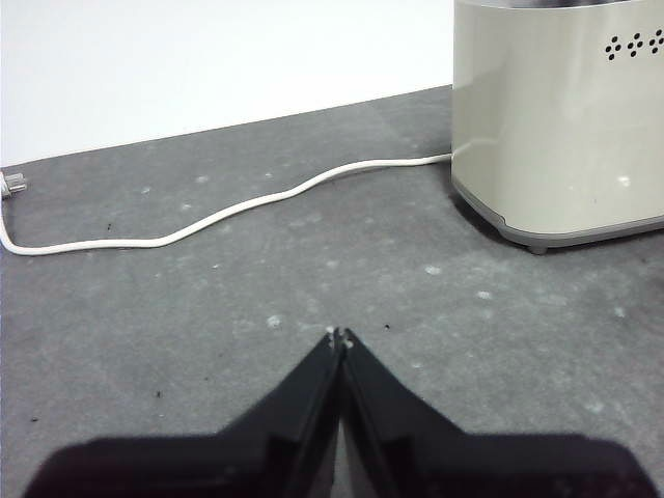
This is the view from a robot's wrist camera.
Seen from the camera, the toaster near (560,115) lies at a depth of 29.4 cm.
Seen from the camera, the point at (327,368) lies at a depth of 10.6 cm.
Seen from the camera, the point at (364,32) lies at a depth of 72.7 cm.
Seen from the camera, the point at (78,18) lies at a depth of 61.1 cm.
Seen from the camera, the point at (580,325) lies at a depth of 29.2 cm.
